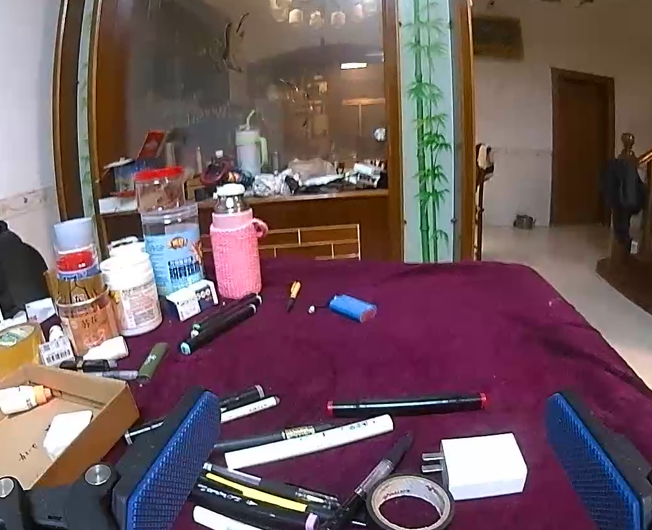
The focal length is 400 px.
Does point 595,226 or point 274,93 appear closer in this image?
point 274,93

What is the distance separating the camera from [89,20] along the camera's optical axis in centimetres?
138.0

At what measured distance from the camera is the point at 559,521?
18.9 centimetres

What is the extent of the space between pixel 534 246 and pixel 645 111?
8.479 ft

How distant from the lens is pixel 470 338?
469mm

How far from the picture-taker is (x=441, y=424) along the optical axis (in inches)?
12.61

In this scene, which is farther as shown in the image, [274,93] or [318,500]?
[274,93]

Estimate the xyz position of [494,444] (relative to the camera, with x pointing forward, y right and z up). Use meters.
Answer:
(0.247, 0.119, -0.132)

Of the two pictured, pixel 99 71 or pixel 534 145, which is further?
pixel 534 145

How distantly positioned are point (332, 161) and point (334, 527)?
4.511 feet

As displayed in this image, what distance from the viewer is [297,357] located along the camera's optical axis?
0.463 metres

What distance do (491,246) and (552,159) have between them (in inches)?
63.85

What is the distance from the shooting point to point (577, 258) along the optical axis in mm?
3138

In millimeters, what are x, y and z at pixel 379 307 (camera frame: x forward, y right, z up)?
(587, 79, -64)

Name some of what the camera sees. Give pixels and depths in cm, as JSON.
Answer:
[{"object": "tape roll", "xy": [411, 504], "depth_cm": 23.6}, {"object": "white charger", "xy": [485, 466], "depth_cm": 23.1}, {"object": "pens", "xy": [272, 498], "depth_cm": 24.3}, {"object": "maroon cloth", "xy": [452, 321], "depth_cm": 52.2}]

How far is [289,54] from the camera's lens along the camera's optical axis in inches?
53.94

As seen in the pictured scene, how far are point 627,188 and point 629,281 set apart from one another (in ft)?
2.375

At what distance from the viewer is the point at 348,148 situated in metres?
1.441
